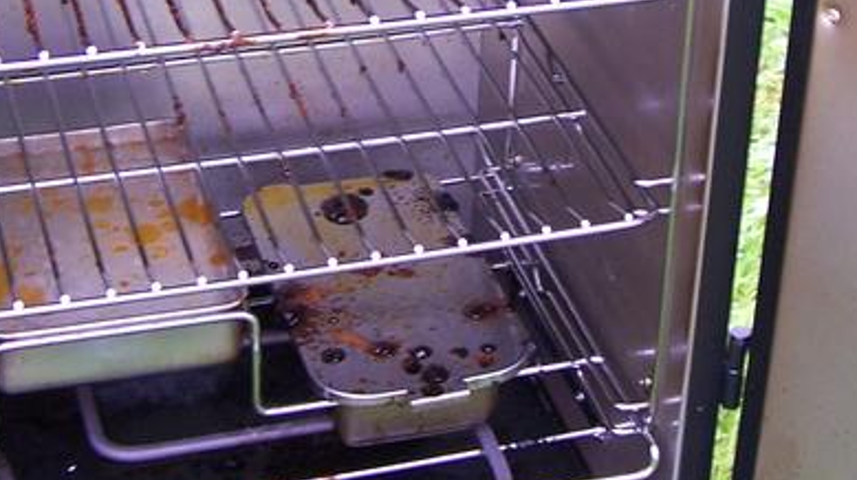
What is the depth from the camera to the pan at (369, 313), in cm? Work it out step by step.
Edge pixels: (345, 178), (449, 433)
Real span across the view ≈ 15.0 cm
Apparent span = √((449 - 345)² + (433 - 178)²) = 275 px
Focal length ≈ 2170 px
Depth = focal length × real span / apparent span = 2170 × 15.0 / 275 = 118.4 cm
